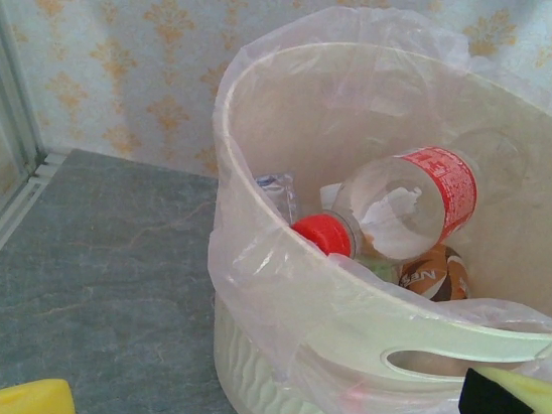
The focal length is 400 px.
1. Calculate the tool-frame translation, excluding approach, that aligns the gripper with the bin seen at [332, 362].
Right 0.036 m and down 0.076 m
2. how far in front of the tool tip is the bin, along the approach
About 0.092 m
